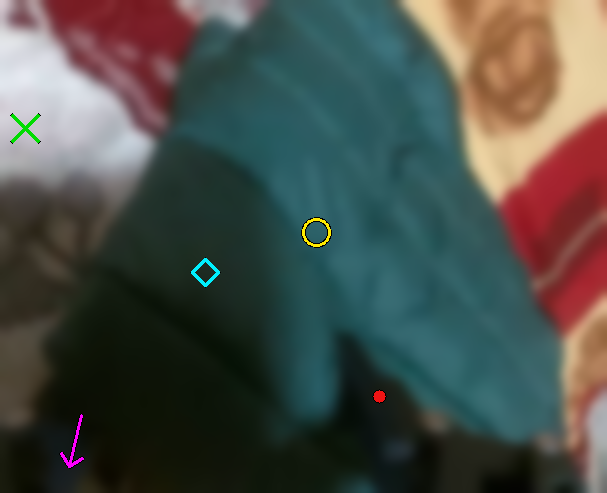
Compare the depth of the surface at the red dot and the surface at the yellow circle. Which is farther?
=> The surface at the yellow circle.
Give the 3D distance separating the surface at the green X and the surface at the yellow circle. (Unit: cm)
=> 11.2cm.
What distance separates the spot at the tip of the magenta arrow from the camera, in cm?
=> 7.0cm.
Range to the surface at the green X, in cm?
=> 12.2cm.
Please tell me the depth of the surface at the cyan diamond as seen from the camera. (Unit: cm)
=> 10.2cm.
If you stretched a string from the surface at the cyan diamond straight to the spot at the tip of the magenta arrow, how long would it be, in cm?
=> 5.9cm.
